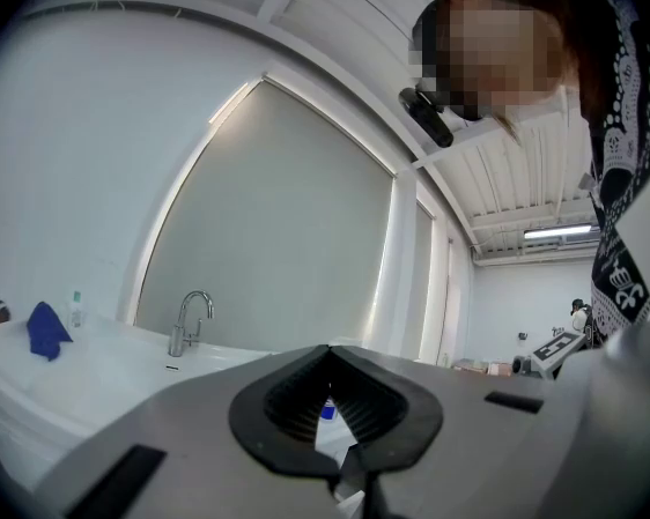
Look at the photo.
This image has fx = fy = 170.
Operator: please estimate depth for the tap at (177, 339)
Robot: The tap at (177, 339) appears at a camera distance of 1.5 ft.
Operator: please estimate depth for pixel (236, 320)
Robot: Pixel (236, 320) appears at a camera distance of 2.7 ft.
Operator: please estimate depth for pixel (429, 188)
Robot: Pixel (429, 188) appears at a camera distance of 6.6 ft.
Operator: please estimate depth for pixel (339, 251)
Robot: Pixel (339, 251) appears at a camera distance of 4.2 ft.
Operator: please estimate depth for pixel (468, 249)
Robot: Pixel (468, 249) appears at a camera distance of 10.1 ft.
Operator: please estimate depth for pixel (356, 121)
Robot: Pixel (356, 121) appears at a camera distance of 4.3 ft.
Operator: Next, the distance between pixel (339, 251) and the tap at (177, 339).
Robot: The direct distance between pixel (339, 251) and the tap at (177, 339) works out to 3.5 ft.
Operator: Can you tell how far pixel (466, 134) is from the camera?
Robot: From the lens, pixel (466, 134) is about 4.0 ft away.
